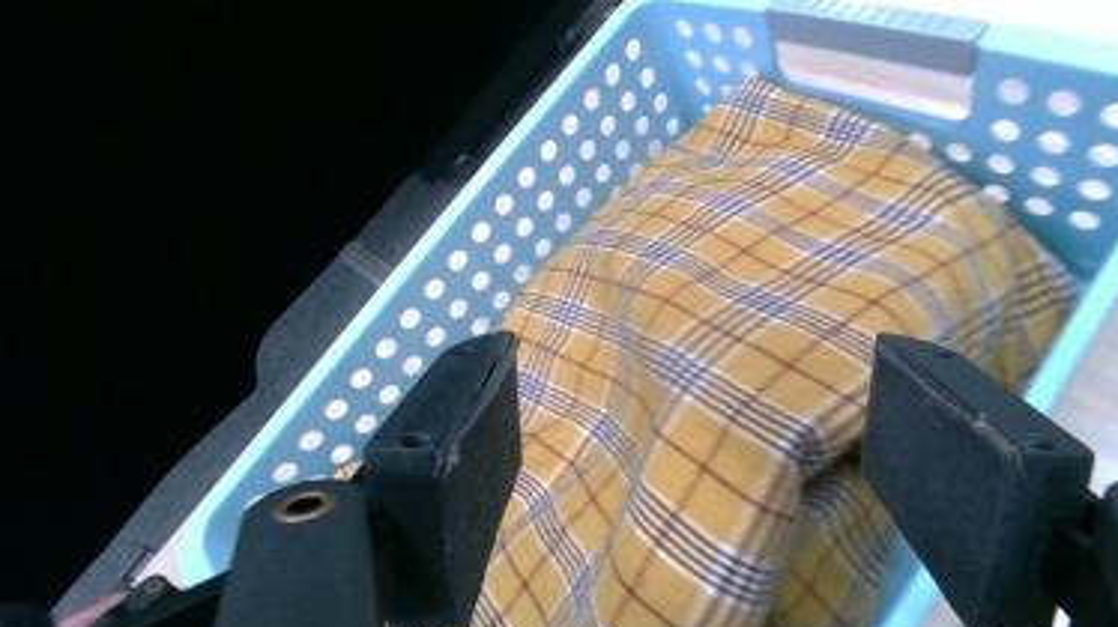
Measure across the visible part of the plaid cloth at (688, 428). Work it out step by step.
Actual span ~ 16.3 cm
Opposite edges: (509, 318), (888, 551)
Span in the image = sqrt((888 - 509)**2 + (551 - 318)**2) = 445 px
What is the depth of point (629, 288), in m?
0.202
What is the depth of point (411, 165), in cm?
133.3
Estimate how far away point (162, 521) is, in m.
1.244
